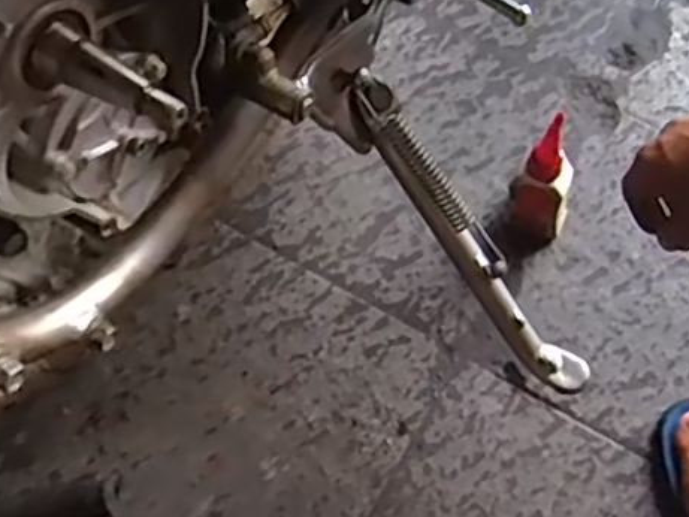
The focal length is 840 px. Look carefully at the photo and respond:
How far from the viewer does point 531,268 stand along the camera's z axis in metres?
0.754

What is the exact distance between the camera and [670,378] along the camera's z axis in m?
0.704

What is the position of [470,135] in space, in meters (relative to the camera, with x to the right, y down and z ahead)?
(0.124, -0.121, 0.808)

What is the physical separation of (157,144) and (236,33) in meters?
0.072

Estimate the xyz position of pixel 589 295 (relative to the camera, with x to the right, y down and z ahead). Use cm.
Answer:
(22.2, 3.3, 73.7)

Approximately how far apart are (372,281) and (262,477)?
0.621ft

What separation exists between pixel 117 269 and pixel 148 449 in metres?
0.320

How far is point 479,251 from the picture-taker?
1.880 feet

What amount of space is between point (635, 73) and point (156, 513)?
59.8 cm

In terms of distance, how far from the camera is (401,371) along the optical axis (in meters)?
0.736

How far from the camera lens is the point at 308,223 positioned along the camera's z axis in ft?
2.602

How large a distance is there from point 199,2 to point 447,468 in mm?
447

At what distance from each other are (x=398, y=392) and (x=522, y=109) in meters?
0.304

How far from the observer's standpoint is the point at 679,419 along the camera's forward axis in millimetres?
671

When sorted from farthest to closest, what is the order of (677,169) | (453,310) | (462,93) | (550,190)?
(462,93), (453,310), (550,190), (677,169)

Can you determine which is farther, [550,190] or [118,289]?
[550,190]

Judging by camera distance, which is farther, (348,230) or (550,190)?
(348,230)

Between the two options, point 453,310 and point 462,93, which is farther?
point 462,93

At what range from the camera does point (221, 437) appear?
736mm

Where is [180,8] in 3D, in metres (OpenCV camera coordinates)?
(-0.075, -0.118, 0.406)

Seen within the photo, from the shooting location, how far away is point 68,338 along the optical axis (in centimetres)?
43.4

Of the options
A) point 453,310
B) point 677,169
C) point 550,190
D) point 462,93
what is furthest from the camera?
point 462,93

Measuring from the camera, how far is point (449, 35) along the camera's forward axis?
0.849 meters
